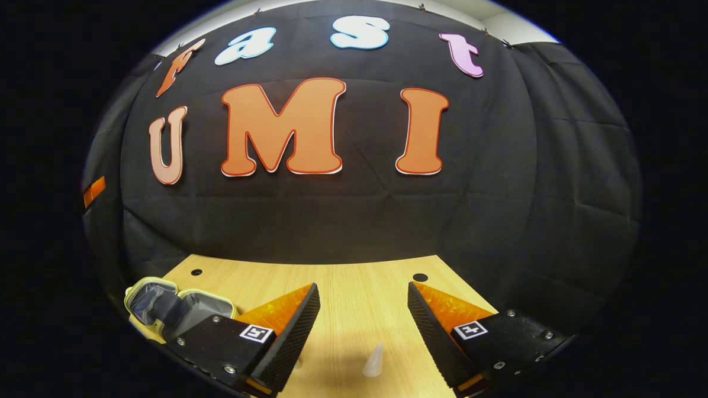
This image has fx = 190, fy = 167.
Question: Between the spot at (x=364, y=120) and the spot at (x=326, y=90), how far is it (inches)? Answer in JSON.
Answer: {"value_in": 5.7}

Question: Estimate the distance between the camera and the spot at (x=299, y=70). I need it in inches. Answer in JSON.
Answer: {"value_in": 15.3}

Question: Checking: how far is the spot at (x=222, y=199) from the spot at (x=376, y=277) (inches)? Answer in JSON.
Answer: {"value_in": 23.0}

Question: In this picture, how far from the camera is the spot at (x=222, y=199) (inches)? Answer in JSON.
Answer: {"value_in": 19.2}

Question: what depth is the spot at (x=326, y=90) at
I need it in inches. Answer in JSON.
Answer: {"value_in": 16.5}

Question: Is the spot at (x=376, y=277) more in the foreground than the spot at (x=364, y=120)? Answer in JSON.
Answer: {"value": false}

